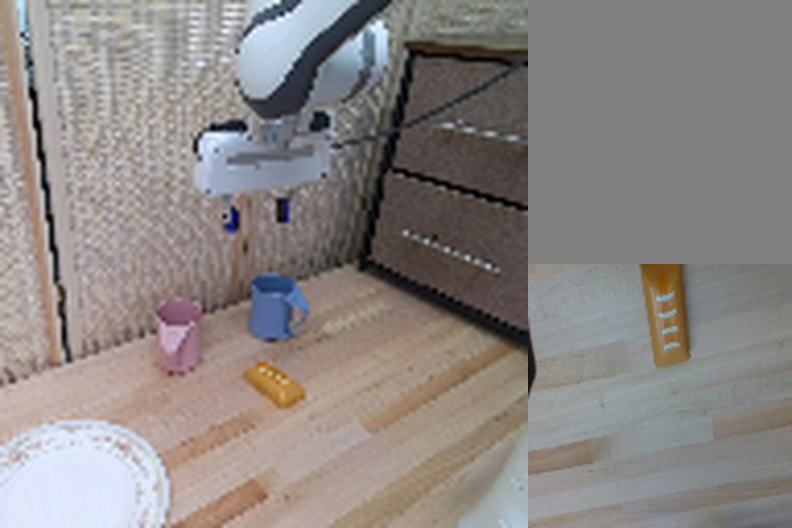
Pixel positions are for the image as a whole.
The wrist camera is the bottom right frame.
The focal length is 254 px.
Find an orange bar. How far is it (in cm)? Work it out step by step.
Pixel: (665, 318)
Endpoints: (647, 316), (685, 312)
Apparent size = √((685 - 647)² + (316 - 312)²) = 38 px
Actual size ≈ 4.4 cm
Depth = focal length × actual size / apparent size = 254 × 4.4 / 38 = 29.4 cm
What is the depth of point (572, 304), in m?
0.315
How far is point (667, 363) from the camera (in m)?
0.320
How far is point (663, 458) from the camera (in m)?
0.403
